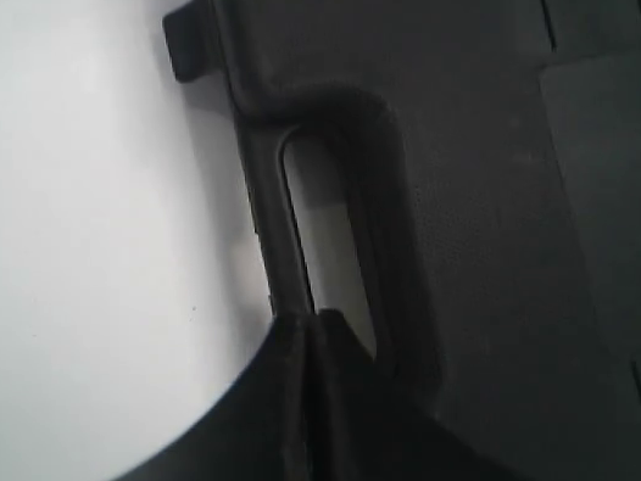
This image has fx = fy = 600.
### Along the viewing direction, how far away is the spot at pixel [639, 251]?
217 millimetres

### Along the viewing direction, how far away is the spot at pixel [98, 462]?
236 millimetres

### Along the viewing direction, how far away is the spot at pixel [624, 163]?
217 millimetres

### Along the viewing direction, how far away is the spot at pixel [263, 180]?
212 millimetres

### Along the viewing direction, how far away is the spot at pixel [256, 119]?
207 millimetres

